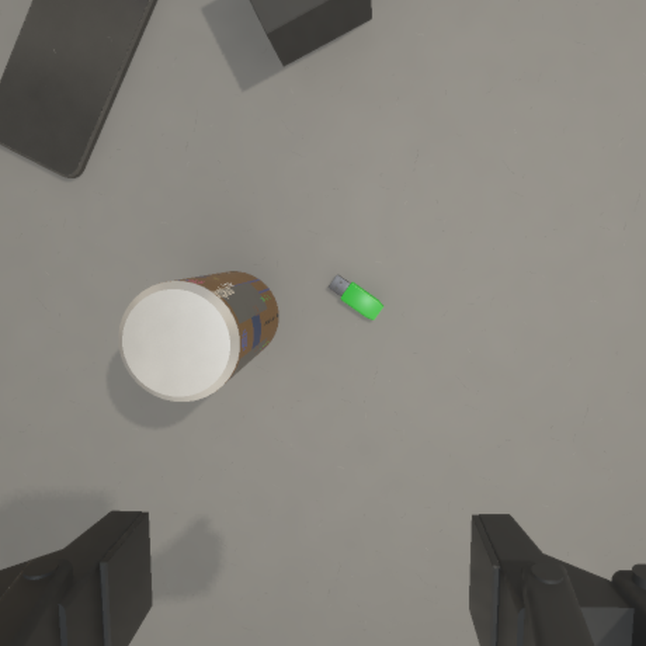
the box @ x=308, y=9 left-right relation to gripper	left
the box forward offset from the gripper tips along the gripper's pointing direction (mm)	240
camera depth of the can (mm)	284
wrist-cam vertical offset from the gripper axis to the can (mm; use signs: + is down)	-16
L/R offset from the fingertips to the can (mm; positive means left)	78
distance, fingertips to the USB stick (mm)	295
